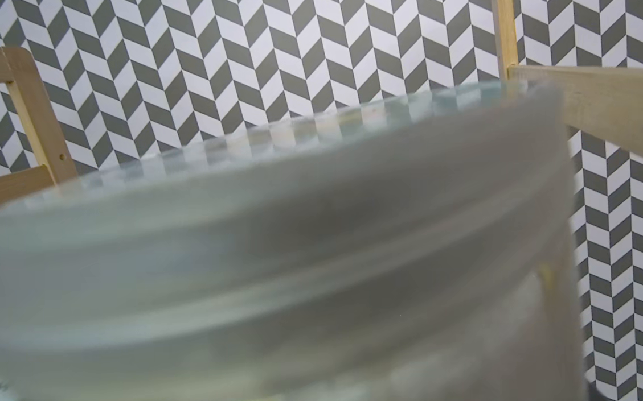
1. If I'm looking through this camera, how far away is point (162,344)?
Point (162,344) sits about 0.057 metres away.
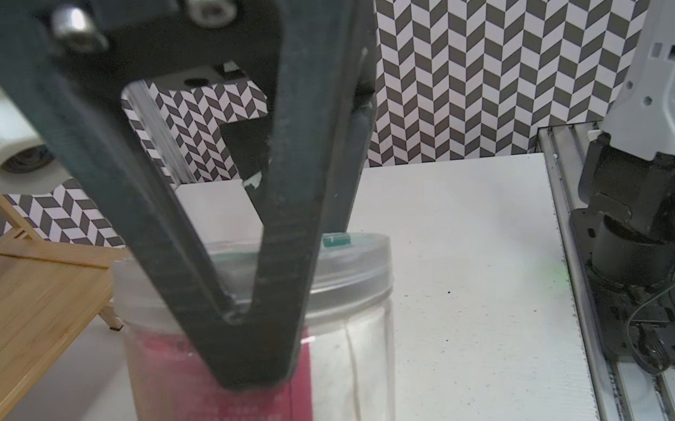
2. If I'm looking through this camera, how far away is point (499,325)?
Point (499,325) sits about 0.371 metres away.
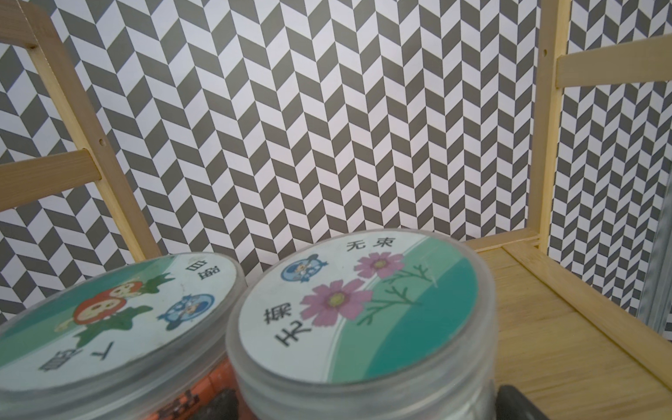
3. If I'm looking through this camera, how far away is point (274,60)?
Point (274,60) sits about 0.357 metres away.
